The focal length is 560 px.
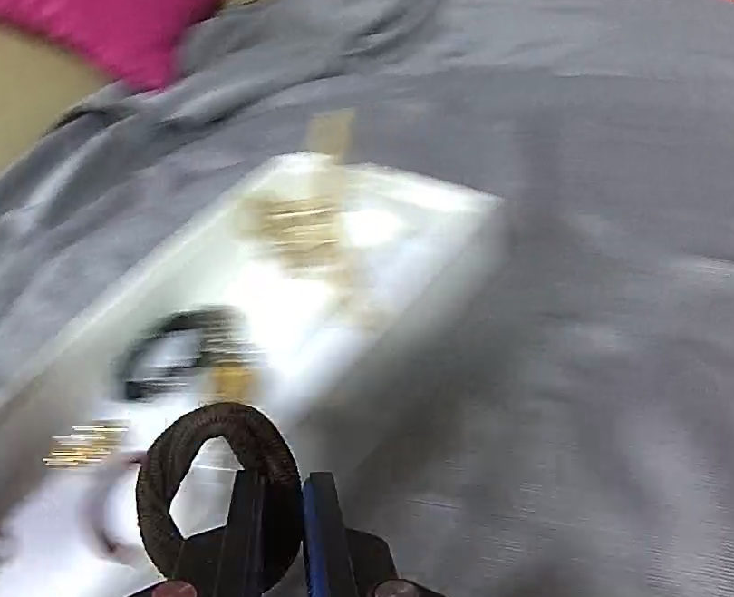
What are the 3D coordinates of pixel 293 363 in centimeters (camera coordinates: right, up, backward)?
(-3.4, -3.0, -25.5)

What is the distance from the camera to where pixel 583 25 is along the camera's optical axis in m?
0.492

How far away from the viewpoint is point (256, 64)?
0.551 metres

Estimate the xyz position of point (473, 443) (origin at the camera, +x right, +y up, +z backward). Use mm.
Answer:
(42, -55, -208)

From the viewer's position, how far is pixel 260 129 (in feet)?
1.583

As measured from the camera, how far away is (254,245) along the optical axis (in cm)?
32.1

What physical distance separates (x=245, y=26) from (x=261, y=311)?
44.0 centimetres

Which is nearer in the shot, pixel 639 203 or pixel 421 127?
pixel 639 203

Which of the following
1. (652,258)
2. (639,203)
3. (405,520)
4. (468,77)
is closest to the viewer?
(405,520)

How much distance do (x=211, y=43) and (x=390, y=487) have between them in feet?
1.775

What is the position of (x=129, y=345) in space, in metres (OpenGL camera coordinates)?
(-0.127, -0.024, -0.279)

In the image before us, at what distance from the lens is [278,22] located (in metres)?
0.573

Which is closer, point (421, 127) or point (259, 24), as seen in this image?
point (421, 127)

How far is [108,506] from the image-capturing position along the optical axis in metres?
0.213

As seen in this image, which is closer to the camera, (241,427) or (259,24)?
(241,427)

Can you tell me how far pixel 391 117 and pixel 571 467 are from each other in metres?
0.317

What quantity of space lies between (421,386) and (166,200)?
280 mm

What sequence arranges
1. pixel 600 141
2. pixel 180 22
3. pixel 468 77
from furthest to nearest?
pixel 180 22
pixel 468 77
pixel 600 141

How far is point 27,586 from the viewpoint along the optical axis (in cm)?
19.0

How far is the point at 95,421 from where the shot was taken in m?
0.254

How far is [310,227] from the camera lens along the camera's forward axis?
27.2 centimetres

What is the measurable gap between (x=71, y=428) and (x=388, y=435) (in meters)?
0.167

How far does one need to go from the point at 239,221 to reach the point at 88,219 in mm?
199
